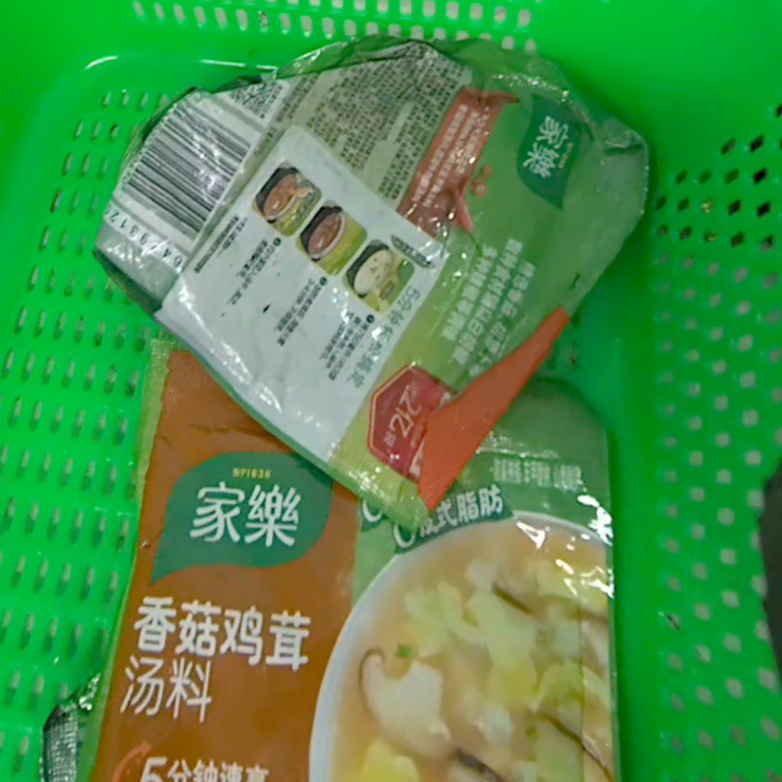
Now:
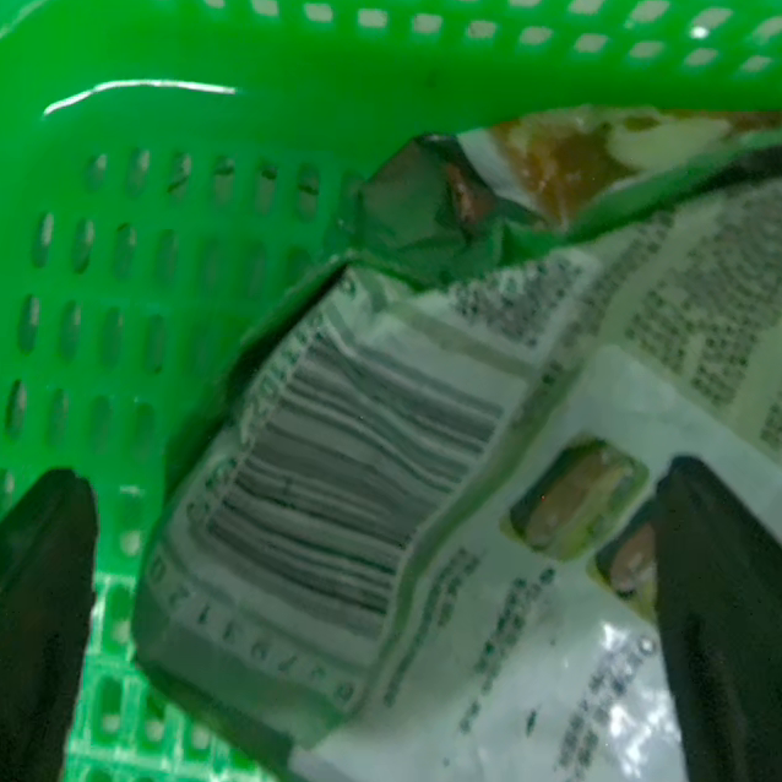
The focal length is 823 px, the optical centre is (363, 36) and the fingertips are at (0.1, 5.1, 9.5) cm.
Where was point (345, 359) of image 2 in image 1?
[187, 114]
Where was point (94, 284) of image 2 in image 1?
[98, 146]
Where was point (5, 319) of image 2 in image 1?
[57, 160]
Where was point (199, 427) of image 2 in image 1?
[130, 158]
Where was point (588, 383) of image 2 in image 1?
[288, 139]
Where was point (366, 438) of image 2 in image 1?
[192, 152]
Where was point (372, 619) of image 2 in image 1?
[191, 230]
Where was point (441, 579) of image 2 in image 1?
[227, 228]
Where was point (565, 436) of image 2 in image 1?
[278, 162]
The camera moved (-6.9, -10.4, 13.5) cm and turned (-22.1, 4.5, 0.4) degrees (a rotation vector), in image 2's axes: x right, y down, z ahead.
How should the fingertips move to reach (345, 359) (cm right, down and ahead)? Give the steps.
In image 1: (187, 114)
Lens distortion: small
Without the rotation = (187, 114) rotated by (22.1, -4.5, -0.4) degrees = (108, -211)
Shift in y = -211 − 359 = -570 px
Pixels from centre = -211 − 36 = -247 px
Depth = (focal length × move down − pixels from centre × move ahead) ÷ shift = (823 × (-10.4) − (-247) × 13.5) ÷ (-570) = (-8559.2 − (-3334.5)) ÷ (-570) = -5224.7 ÷ (-570) = 9.2 cm
Right of the camera ≈ -0.2 cm
Down from the camera ≈ 3.4 cm
From the fingertips = (right, down, depth) − fingertips = (-0.2, 3.4, 9.2) − (0.1, 5.1, 9.5) = (-0.3, -1.7, -0.3) cm
If I closed now, would that point be between the fingertips? maybe
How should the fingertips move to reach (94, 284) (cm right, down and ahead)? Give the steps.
In image 1: (98, 146)
Lens distortion: small
Without the rotation = (98, 146) rotated by (22.1, -4.5, -0.4) degrees = (16, -176)
Shift in y = -176 − 284 = -460 px
Pixels from centre = -176 − 36 = -212 px
Depth = (focal length × move down − pixels from centre × move ahead) ÷ shift = (823 × (-10.4) − (-212) × 13.5) ÷ (-460) = (-8559.2 − (-2862)) ÷ (-460) = -5697.2 ÷ (-460) = 12.4 cm
Right of the camera ≈ -4.0 cm
Down from the camera ≈ 3.5 cm
From the fingertips = (right, down, depth) − fingertips = (-4.0, 3.5, 12.4) − (0.1, 5.1, 9.5) = (-4.1, -1.6, 2.9) cm
If I closed now, would that point be between the fingertips? no
